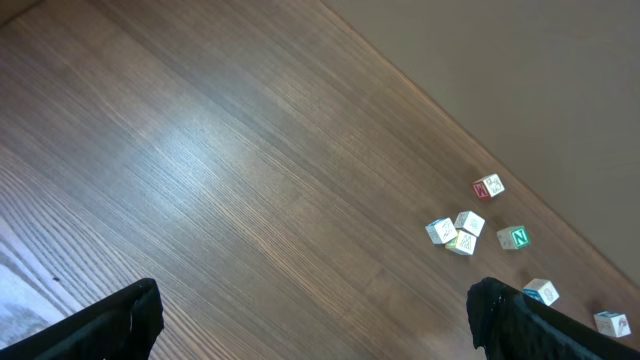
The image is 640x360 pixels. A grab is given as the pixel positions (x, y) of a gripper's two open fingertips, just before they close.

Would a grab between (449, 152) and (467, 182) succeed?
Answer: No

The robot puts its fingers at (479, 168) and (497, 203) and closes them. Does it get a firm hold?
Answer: Yes

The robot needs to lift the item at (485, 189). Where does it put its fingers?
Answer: [[483, 174], [491, 200]]

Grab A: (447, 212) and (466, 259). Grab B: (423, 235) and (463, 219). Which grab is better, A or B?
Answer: A

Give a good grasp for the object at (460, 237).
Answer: [[446, 214], [456, 262]]

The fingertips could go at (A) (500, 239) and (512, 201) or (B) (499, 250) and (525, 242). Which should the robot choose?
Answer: B

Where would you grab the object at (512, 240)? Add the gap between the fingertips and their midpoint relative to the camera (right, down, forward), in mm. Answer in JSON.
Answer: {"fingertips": [[502, 256], [517, 219]], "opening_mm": 72, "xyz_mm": [314, 95, 535]}

